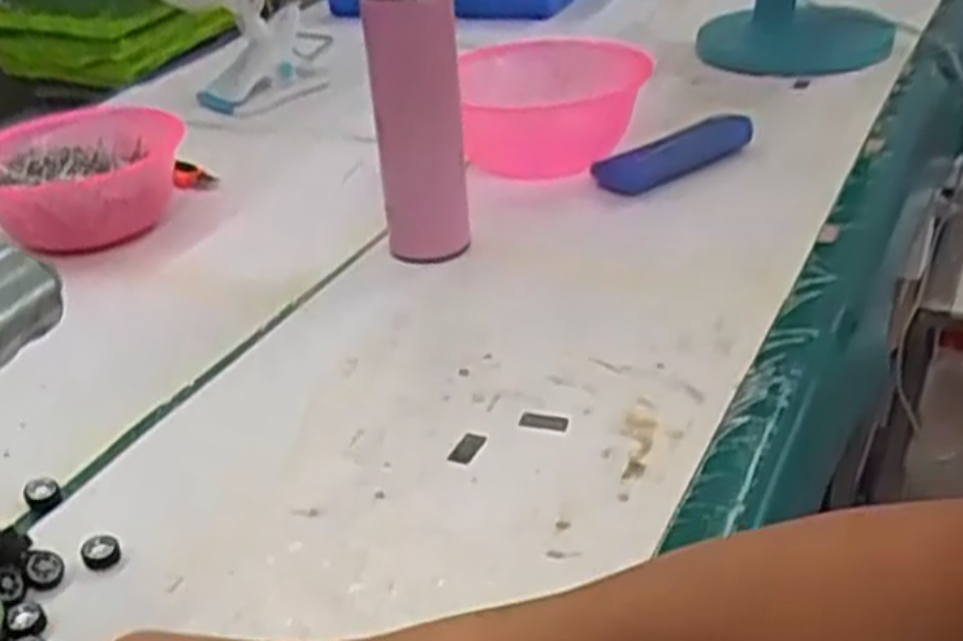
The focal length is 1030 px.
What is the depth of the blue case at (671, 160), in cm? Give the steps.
Edge pixels: (598, 186), (752, 125)
Actual span ≈ 14.7 cm
Span in the image = sqrt((752 - 598)^2 + (186 - 125)^2) = 166 px
Depth = focal length * actual span / span in the image = 1030 * 14.7 / 166 = 91.2 cm
